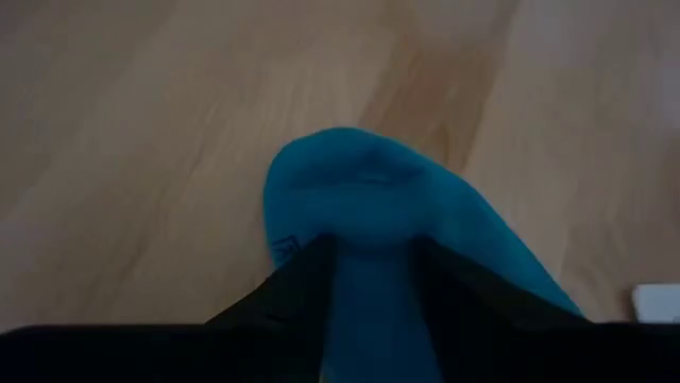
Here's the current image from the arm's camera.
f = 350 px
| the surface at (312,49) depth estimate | 5 in |
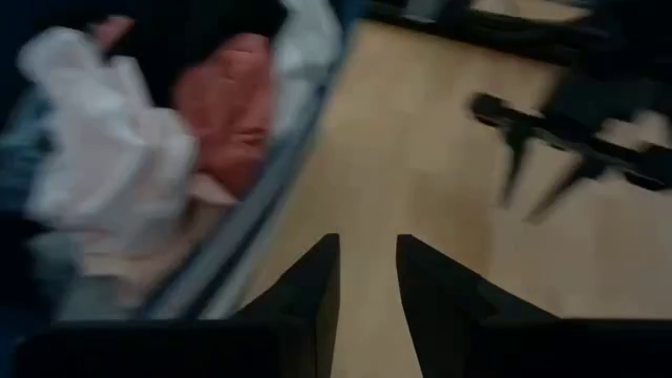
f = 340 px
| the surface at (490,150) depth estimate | 20 in |
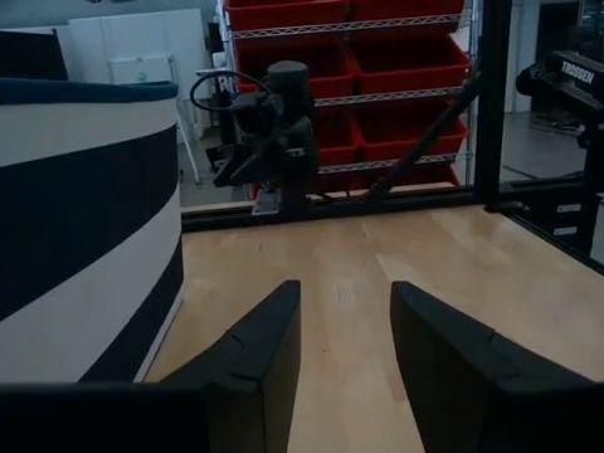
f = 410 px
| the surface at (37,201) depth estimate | 8 in |
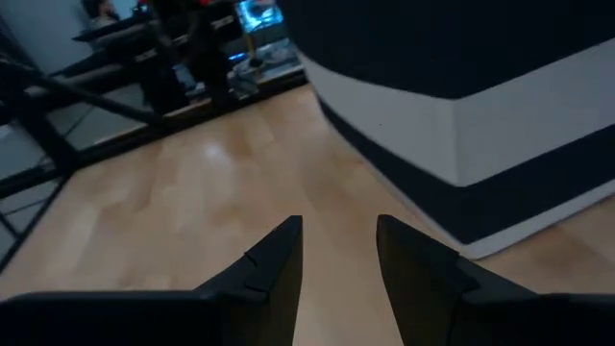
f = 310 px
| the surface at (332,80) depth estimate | 12 in |
